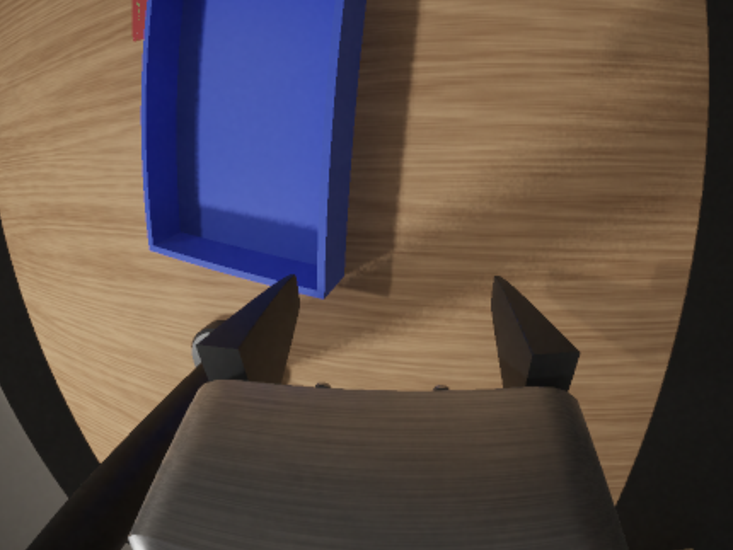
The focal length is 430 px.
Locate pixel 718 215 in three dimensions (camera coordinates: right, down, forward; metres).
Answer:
(0.987, -0.129, 0.906)

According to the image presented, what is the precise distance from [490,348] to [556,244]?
0.314ft

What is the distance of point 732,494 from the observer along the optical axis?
1.282 metres

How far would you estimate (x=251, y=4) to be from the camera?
0.842ft

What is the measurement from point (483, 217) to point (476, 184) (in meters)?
0.023

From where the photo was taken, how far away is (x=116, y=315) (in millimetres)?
453

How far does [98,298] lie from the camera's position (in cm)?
45.6

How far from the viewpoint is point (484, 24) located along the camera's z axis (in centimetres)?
22.1

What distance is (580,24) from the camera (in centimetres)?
20.2

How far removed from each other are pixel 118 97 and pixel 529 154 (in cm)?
35.9

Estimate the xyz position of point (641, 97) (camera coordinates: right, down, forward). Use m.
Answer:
(0.170, -0.105, 0.208)

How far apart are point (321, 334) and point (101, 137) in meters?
0.290

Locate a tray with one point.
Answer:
[253, 118]

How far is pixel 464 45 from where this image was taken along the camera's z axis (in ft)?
0.757

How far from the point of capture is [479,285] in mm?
294
